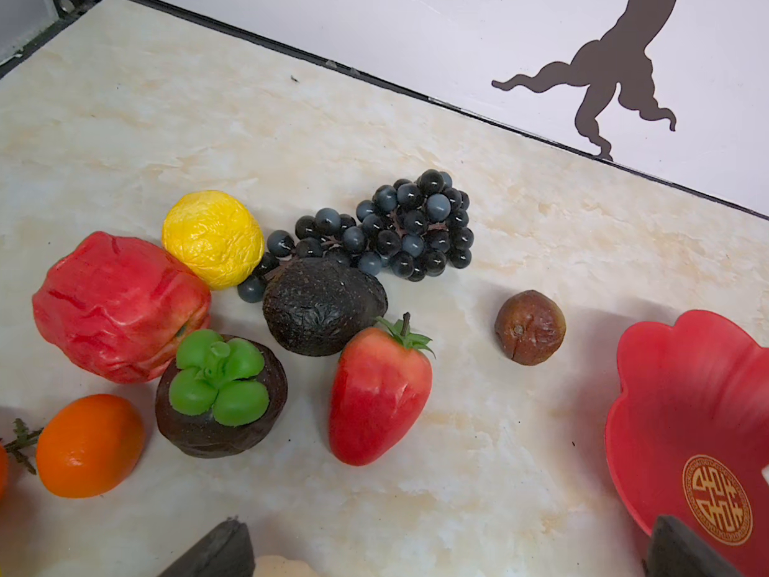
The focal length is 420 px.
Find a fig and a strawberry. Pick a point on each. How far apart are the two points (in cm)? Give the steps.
Fig: pixel (530, 325), depth: about 29.8 cm
Strawberry: pixel (381, 397), depth: about 23.5 cm
Gap in the image plane: about 10.3 cm
Depth gap = 29.8 - 23.5 = 6.3 cm
Distance = sqrt(gap in the image plane^2 + depth gap^2) = sqrt(10.3^2 + 6.3^2) = 12.1 cm
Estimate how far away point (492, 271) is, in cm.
37.2
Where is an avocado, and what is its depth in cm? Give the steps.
Pixel: (323, 307)
Edges: (266, 289), (370, 326)
Span in pixels = sqrt((370 - 266)^2 + (326 - 289)^2) = 110 px
Real span: about 6.5 cm
Distance = focal length * real span / span in pixels = 420 * 6.5 / 110 = 24.8 cm
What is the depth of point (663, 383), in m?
0.333
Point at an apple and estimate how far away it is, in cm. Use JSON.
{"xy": [118, 307], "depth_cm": 19.6}
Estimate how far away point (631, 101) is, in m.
0.525
